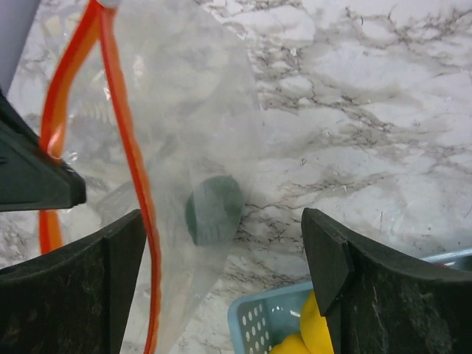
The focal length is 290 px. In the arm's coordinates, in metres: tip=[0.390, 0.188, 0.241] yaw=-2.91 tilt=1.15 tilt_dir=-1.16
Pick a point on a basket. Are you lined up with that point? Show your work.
Basket: pixel (264, 317)
Where the gripper would land if lowered straight down: (298, 232)
Gap right in the picture: about -0.040 m
Gap up in the picture: about -0.093 m
Picture right, in the arm's axes = (cos(yaw), sin(yaw)) = (cos(-2.91), sin(-2.91)) = (-0.973, -0.230)
Picture up, in the arm's axes = (-sin(yaw), cos(yaw)) = (0.230, -0.973)
Move = gap right * picture right + gap up * picture up = -0.040 * (-0.973, -0.230) + (-0.093) * (0.230, -0.973) = (0.018, 0.100) m
Goal = tip + move = (0.390, 0.188) + (0.018, 0.100) = (0.408, 0.288) m
Length of the move = sqrt(0.018^2 + 0.100^2) = 0.102 m
Lined up (within 0.02 m)? 0.102 >= 0.02, so no
